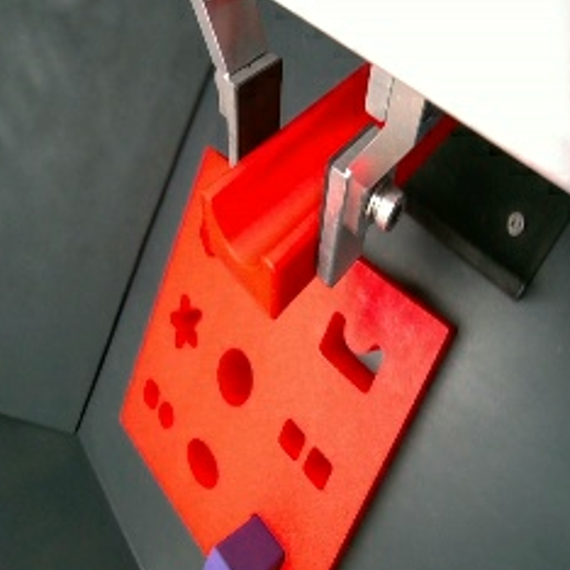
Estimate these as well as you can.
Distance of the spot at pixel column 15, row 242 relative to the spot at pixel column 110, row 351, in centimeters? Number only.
14.3
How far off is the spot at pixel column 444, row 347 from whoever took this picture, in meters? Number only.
0.252
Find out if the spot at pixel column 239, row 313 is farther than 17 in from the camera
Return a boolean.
false
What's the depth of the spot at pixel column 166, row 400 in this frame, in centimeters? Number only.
35.5
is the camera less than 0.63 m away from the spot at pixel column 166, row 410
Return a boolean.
true
